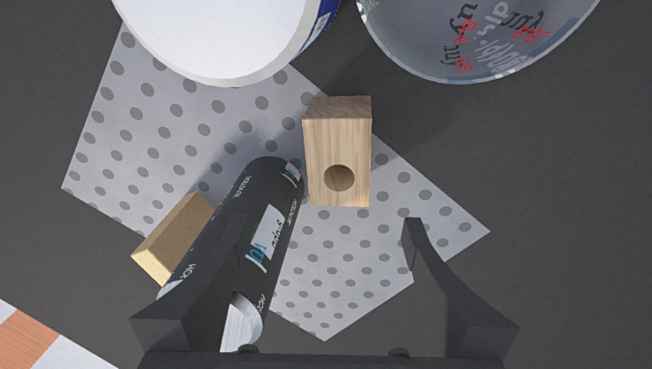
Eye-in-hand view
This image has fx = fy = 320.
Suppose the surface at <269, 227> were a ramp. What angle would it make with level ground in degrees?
90
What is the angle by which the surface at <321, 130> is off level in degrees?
0
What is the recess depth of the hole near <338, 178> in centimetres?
3.2
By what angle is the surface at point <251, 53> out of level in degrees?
0
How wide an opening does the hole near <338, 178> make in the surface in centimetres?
2.0
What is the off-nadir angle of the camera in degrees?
32
